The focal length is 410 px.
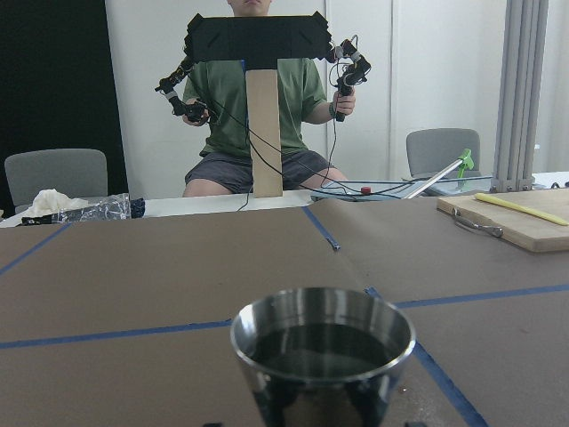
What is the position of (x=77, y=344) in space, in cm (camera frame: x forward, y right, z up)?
(32.6, -16.4, -10.2)

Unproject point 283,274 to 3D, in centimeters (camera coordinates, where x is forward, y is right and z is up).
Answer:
(44.5, -0.2, -6.3)

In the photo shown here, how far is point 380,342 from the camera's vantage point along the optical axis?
7.61 inches

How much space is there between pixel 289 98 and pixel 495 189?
1.066m

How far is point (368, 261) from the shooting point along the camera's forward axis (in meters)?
0.471

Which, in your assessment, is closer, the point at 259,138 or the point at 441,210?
the point at 441,210

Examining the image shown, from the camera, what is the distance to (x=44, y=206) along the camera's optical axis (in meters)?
1.097

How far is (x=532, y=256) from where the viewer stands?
0.460m

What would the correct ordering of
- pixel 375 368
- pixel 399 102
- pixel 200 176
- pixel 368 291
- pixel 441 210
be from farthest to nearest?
pixel 399 102
pixel 200 176
pixel 441 210
pixel 368 291
pixel 375 368

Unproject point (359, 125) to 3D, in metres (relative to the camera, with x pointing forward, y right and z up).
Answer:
(2.677, 0.483, 0.582)

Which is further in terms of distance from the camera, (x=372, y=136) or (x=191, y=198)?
(x=372, y=136)

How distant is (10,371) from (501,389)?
333mm

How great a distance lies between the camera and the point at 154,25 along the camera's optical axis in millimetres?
2293

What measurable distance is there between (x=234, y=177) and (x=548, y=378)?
1363mm

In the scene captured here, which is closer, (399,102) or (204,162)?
(204,162)

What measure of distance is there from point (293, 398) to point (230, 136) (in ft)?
5.086

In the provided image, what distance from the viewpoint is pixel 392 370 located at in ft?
0.522

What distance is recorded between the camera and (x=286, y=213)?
702mm

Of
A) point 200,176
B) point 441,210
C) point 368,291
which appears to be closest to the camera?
point 368,291

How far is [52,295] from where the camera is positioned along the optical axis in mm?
418

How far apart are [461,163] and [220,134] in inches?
35.90

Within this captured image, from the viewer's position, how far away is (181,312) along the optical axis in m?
0.371

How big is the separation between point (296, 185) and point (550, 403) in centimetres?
138.8
